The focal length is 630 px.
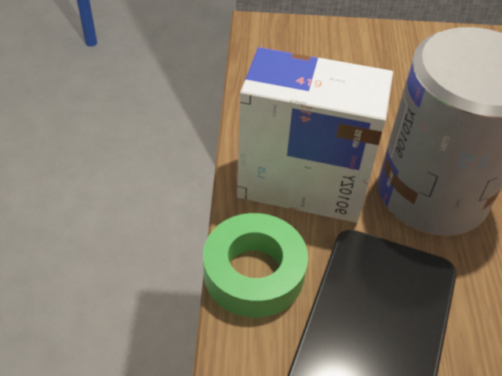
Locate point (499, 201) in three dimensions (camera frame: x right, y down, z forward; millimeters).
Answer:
(165, 9, 420)

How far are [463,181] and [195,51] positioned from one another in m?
1.20

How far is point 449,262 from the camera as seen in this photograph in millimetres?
377

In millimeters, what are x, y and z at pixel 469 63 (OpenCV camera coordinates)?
(117, -67, 337)

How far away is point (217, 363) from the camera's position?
339mm

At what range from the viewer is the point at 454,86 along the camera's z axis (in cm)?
32.5

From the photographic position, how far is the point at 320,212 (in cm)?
40.4

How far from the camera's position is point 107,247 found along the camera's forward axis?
3.654 feet

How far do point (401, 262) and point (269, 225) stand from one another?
0.08 m

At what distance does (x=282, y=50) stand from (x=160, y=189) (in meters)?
0.72

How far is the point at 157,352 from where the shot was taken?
98.8 centimetres

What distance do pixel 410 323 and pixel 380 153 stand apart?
0.14 meters

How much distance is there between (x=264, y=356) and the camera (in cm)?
34.3

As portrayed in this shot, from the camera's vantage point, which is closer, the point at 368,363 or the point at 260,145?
the point at 368,363

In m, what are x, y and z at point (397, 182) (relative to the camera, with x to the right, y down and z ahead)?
(0.090, -0.003, 0.386)

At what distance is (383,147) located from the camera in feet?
1.47

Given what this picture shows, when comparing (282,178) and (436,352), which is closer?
(436,352)

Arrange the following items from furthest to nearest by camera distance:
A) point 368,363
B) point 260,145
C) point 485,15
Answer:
point 485,15, point 260,145, point 368,363

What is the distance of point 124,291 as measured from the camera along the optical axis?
1057 millimetres

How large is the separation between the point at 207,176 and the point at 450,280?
887mm

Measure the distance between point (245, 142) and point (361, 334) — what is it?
5.03 inches

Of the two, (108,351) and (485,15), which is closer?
(485,15)

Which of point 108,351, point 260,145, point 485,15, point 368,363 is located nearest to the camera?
point 368,363
